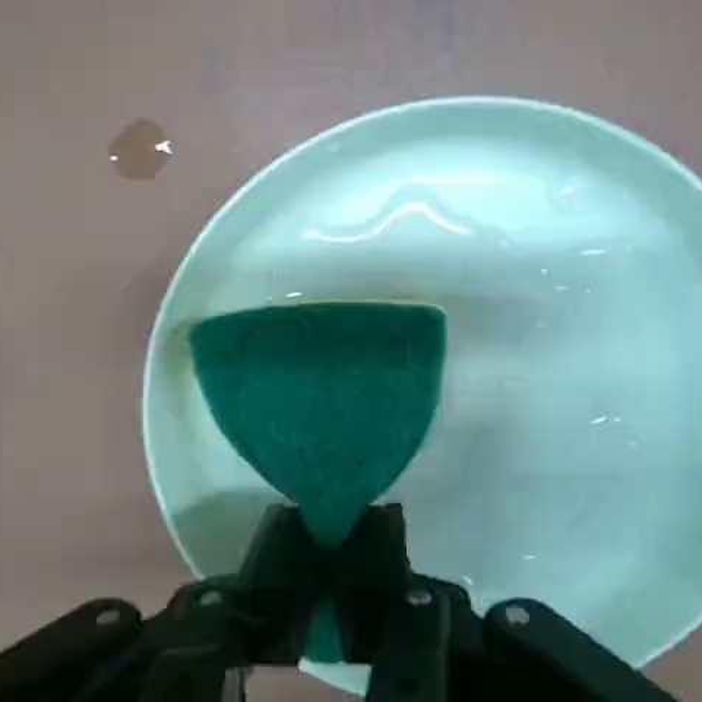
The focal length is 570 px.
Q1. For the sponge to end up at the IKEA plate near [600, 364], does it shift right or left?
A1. right

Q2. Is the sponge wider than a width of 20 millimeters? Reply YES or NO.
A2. YES

